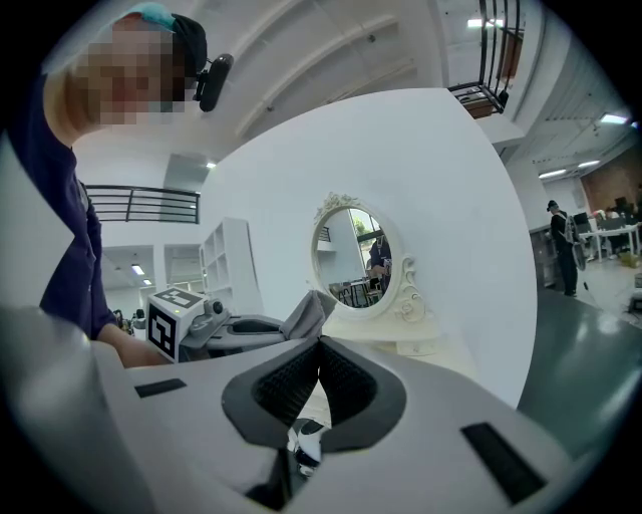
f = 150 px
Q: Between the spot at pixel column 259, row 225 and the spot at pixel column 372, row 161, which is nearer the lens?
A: The spot at pixel column 372, row 161
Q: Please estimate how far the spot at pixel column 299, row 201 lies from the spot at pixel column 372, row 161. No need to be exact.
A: 21 inches
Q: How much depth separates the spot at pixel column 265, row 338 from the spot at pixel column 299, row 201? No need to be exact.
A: 33 inches
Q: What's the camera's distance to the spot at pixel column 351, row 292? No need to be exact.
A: 32 inches
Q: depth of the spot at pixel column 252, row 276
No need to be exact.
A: 54 inches
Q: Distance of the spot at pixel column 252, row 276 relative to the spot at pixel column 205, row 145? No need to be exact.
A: 195 inches
